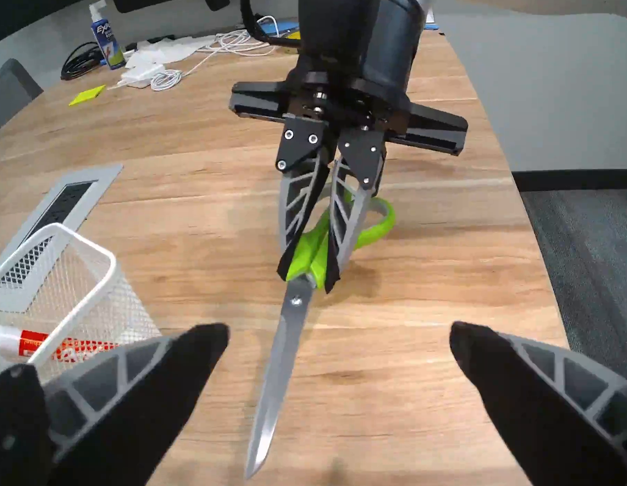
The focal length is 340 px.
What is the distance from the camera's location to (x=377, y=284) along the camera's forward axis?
0.899 ft

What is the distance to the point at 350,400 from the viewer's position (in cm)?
21.7

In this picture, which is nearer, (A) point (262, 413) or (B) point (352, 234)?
(A) point (262, 413)

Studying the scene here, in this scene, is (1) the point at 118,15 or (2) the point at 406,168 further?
(1) the point at 118,15

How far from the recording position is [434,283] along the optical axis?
0.872 feet

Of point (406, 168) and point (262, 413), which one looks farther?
point (406, 168)

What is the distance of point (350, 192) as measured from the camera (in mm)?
196

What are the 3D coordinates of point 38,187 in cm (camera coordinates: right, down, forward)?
(-43.8, -8.7, 49.2)

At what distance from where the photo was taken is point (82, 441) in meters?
0.054

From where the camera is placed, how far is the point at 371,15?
0.141 metres

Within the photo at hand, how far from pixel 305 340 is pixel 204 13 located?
3.622 feet

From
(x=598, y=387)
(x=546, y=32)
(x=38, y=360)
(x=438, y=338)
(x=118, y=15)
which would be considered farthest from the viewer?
(x=118, y=15)

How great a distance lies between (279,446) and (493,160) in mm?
354

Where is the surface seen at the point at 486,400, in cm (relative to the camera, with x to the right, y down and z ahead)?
(4.9, 4.5, 8.7)

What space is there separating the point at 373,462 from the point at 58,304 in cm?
29.6

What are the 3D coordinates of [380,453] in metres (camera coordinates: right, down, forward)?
(0.040, 0.128, 0.192)

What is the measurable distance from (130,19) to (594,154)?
1.793 metres

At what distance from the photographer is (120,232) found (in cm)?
37.5

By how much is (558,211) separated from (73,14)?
1955 millimetres

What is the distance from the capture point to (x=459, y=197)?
1.076 ft

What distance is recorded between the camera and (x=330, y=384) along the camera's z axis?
0.742 ft

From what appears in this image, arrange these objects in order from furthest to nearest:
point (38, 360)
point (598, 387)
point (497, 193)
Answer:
point (497, 193) > point (38, 360) > point (598, 387)

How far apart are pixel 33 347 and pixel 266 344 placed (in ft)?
0.516
